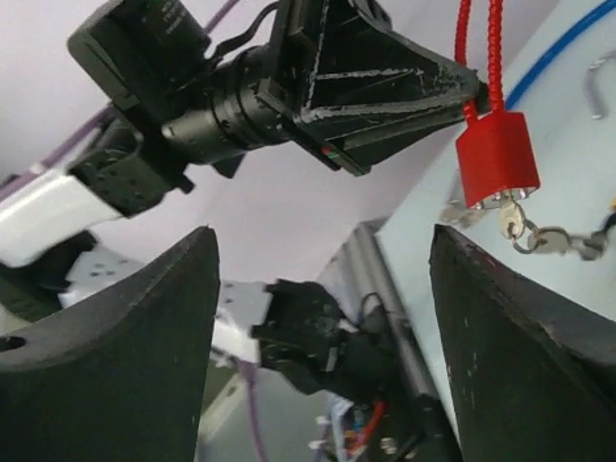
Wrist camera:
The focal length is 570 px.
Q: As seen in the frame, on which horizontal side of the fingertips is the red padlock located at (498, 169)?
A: right
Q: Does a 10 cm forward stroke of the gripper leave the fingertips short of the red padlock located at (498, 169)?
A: no
